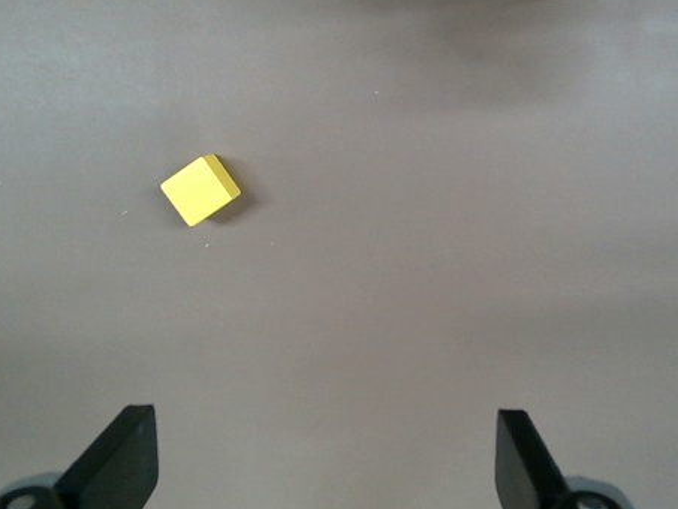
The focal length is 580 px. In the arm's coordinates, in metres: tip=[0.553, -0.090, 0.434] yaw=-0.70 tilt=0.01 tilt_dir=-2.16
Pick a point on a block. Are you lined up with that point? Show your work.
Block: at (202, 187)
Where the gripper would land: (355, 219)
Gap right in the picture ≈ -0.141 m
Gap up in the picture ≈ 0.039 m
Picture right, in the arm's axes = (cos(yaw), sin(yaw)) = (cos(-0.70), sin(-0.70)) = (0.765, -0.644)
Picture up, in the arm's axes = (-sin(yaw), cos(yaw)) = (0.644, 0.765)
Move = gap right · picture right + gap up · picture up = -0.141 · (0.765, -0.644) + 0.039 · (0.644, 0.765) = (-0.083, 0.121) m
New position = tip + move = (0.553, -0.090) + (-0.083, 0.121) = (0.470, 0.031) m
Length of the move = √((-0.083)² + 0.121²) = 0.147 m
Lined up (within 0.02 m)? 0.147 ≥ 0.02, so no
